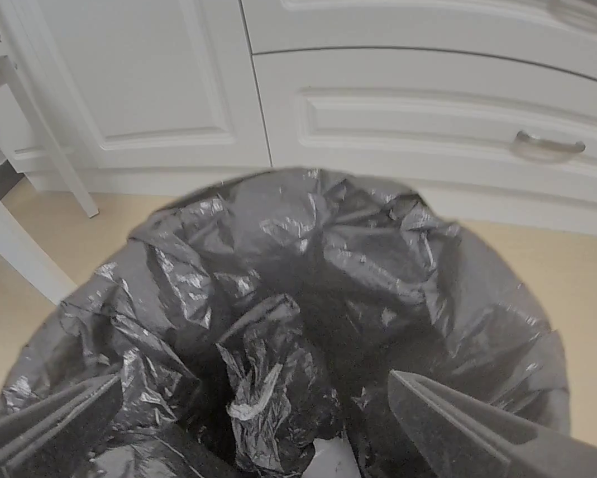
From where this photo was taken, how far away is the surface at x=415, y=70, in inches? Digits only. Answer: 12.0
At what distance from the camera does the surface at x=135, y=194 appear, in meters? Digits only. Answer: 0.586
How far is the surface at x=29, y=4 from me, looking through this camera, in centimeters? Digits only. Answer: 25.3
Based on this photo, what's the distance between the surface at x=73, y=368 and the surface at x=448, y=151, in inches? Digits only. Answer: 17.8
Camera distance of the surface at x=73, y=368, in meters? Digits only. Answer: 0.104
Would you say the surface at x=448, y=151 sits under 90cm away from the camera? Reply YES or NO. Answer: YES.
